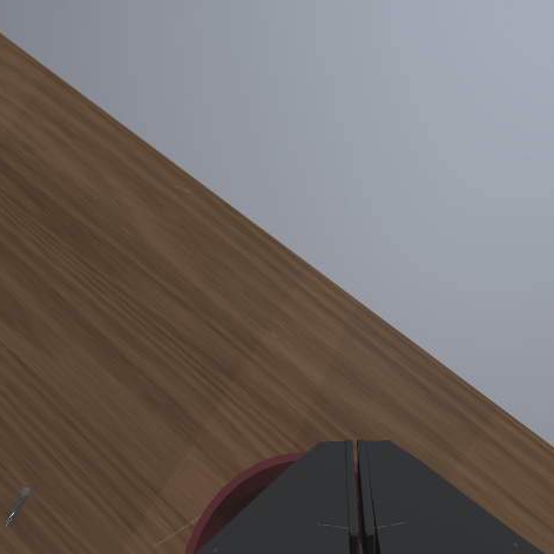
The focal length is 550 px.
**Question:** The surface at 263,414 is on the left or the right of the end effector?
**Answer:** Left.

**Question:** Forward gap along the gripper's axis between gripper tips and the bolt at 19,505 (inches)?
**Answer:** 5.3 in.

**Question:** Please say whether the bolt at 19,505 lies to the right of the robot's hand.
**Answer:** Nope.

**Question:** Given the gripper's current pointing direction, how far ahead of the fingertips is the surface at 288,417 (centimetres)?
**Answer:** 16.9 cm.

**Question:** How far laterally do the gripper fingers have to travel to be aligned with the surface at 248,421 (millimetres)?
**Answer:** Left 51 mm.

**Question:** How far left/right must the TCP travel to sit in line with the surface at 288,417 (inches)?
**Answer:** Left 1.1 in.

